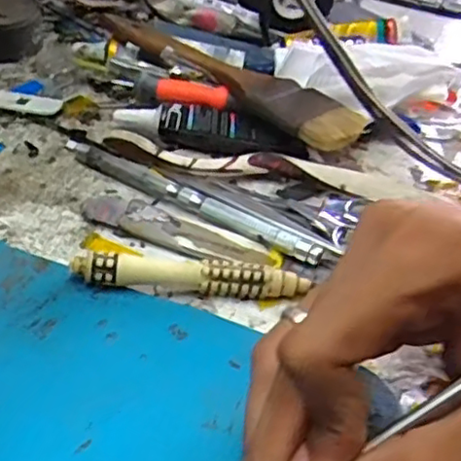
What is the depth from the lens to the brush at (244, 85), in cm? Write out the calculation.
Opposite edges: (106, 14), (346, 146)
Actual size across the line of sight ≈ 15.5 cm
Apparent size = √((346 - 106)² + (146 - 14)²) = 274 px
Focal length ≈ 640 px
Depth = focal length × actual size / apparent size = 640 × 15.5 / 274 = 36.2 cm
